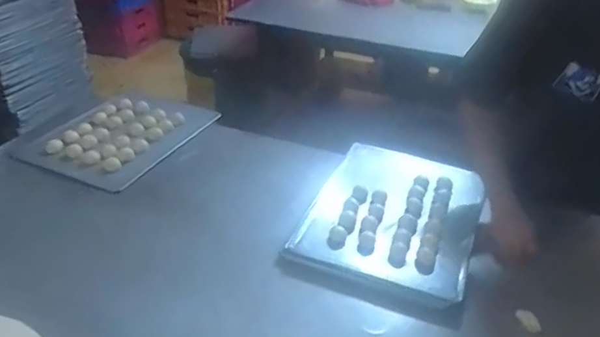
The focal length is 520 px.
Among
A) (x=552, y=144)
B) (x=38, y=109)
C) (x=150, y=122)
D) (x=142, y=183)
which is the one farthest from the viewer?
(x=38, y=109)

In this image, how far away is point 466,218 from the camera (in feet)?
3.636

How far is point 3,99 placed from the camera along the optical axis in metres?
1.948

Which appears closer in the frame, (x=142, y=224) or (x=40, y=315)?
(x=40, y=315)

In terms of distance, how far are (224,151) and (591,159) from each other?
2.830 ft

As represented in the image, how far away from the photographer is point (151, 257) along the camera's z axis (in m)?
1.065

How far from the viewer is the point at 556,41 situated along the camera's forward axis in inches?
40.05

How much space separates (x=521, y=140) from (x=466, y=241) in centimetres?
26.8

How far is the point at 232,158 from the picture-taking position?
128.6cm

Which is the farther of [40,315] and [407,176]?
[407,176]

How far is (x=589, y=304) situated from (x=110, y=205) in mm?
1062

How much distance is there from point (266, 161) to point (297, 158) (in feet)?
0.257

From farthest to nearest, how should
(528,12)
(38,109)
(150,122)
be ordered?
(38,109) > (150,122) > (528,12)

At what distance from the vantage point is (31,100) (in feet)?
6.551

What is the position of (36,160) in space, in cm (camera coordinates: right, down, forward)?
(-66.2, -2.0, 129.8)

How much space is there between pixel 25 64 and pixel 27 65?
10mm

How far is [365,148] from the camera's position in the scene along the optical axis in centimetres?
132.7

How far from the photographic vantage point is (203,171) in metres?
1.261

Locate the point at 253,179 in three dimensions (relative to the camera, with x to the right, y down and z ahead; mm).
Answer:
(-108, 25, 1202)

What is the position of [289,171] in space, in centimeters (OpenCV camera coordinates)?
(-2.6, 0.7, 122.6)

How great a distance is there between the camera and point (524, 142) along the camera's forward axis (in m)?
1.123

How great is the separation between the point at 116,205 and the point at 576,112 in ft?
3.327
